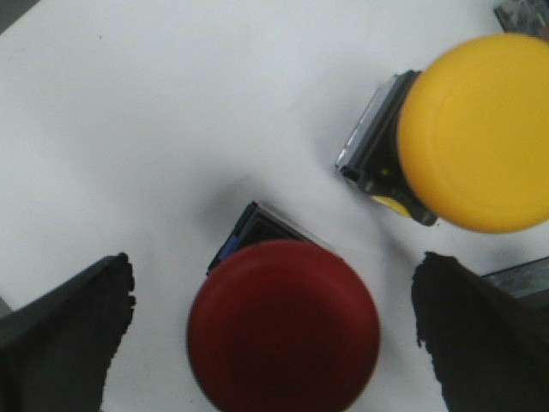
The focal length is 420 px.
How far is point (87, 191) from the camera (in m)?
0.153
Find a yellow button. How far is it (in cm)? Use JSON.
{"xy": [473, 124], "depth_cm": 7.9}
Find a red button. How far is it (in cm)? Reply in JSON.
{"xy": [283, 332], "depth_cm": 8.0}
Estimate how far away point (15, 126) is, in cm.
15.1
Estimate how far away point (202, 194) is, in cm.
15.4
